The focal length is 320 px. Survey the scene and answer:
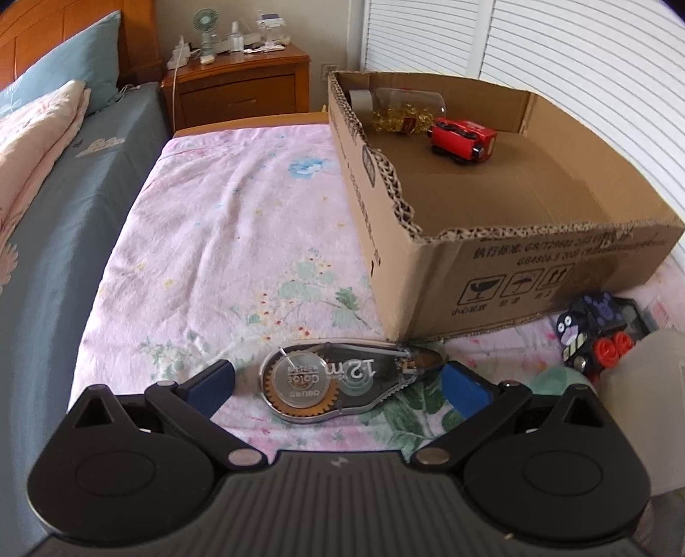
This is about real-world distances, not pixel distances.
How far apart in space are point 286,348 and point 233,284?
57 mm

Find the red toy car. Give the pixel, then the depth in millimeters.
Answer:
(465, 136), 236 millimeters

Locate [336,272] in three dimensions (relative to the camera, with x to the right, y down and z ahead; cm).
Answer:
(-0.2, -0.9, 19.2)

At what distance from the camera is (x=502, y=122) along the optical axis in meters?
0.312

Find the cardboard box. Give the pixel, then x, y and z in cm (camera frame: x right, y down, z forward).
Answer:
(535, 274), at (9.3, -0.6, 13.0)

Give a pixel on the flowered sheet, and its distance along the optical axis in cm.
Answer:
[223,239], 20.8 cm

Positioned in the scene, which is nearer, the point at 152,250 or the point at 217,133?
the point at 152,250

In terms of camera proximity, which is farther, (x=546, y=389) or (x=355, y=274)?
(x=355, y=274)

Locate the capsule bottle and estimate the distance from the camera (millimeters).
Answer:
(398, 109), 261 millimeters

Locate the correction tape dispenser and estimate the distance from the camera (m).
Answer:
(343,384), 0.143 m

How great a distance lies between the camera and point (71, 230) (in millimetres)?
346

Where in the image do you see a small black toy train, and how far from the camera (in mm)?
(595, 339), 136 mm

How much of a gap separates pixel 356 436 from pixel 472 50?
83.9 centimetres

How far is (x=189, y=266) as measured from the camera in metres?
0.193

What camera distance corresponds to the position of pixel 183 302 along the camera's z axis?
0.175m

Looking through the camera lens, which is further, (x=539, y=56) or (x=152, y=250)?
(x=539, y=56)

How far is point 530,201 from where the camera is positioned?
229 millimetres

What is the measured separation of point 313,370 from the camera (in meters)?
0.146

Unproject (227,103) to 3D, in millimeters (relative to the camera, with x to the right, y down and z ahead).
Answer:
(-356, -592, 857)

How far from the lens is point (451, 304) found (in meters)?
0.136

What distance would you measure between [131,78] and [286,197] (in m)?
1.080

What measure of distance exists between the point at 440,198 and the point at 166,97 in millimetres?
974

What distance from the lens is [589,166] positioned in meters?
0.230
